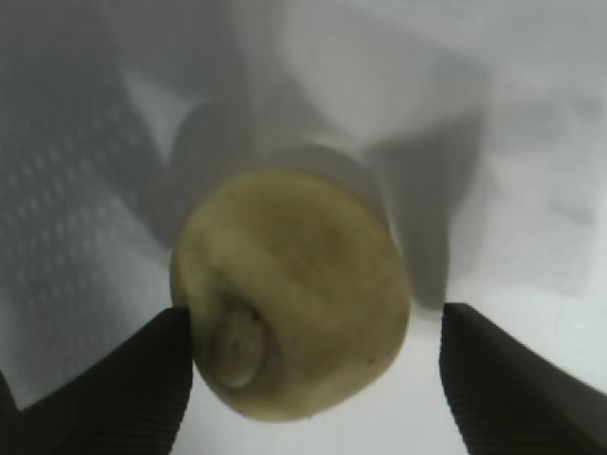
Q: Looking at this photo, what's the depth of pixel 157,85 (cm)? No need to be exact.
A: 12
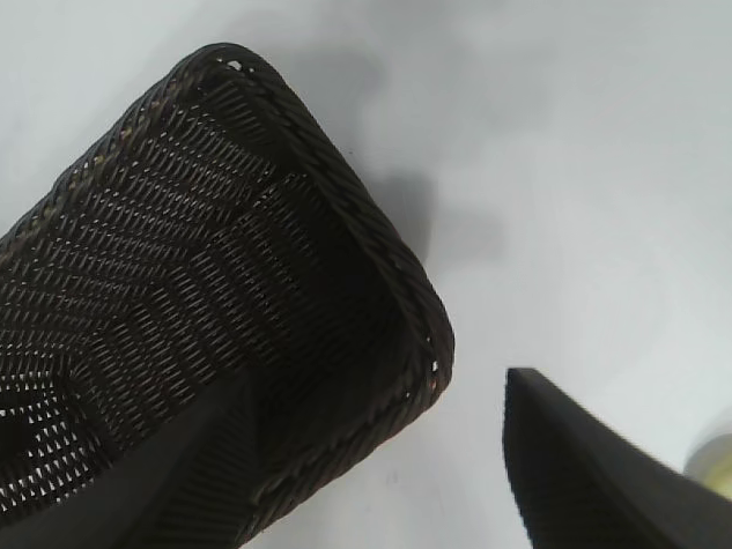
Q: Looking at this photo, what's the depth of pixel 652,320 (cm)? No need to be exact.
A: 29
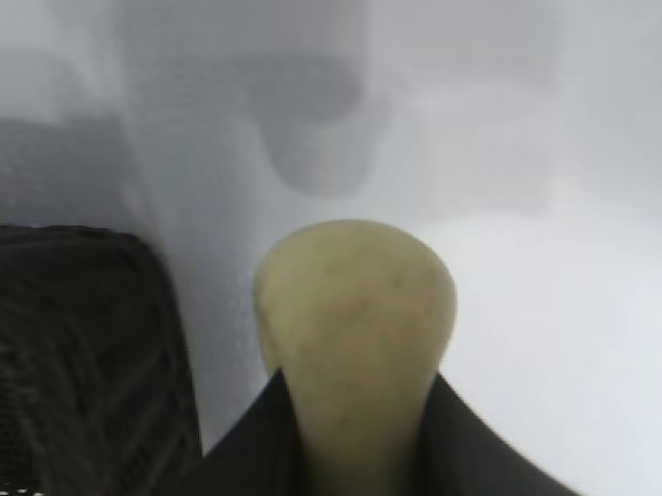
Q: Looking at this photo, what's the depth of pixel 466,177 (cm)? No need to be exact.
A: 21
